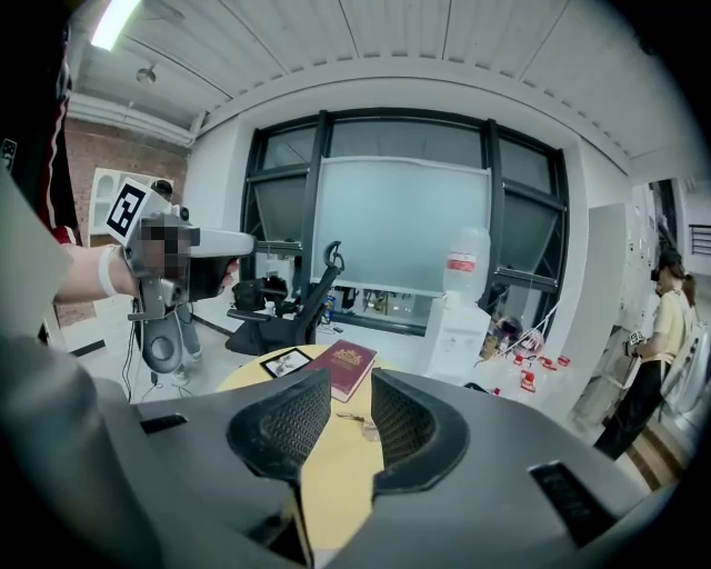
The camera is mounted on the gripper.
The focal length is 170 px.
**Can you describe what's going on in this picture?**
A gripper with dark textured fingers hovers over a pale yellow table in a white-walled room with large dark-framed windows. Another hand-held device with a black-and-white marker is on the left, and a person in a light top and dark trousers stands at the far right. An office chair and a water dispenser are in the background.

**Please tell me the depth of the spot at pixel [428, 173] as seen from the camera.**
127 centimeters

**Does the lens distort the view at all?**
Yes, it's a fisheye-style view with curved lines and dark corners.

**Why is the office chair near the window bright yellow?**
It's black, not yellow.

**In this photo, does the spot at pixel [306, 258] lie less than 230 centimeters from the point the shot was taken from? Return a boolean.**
true

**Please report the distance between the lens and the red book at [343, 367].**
47 centimeters

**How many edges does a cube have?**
Twelve

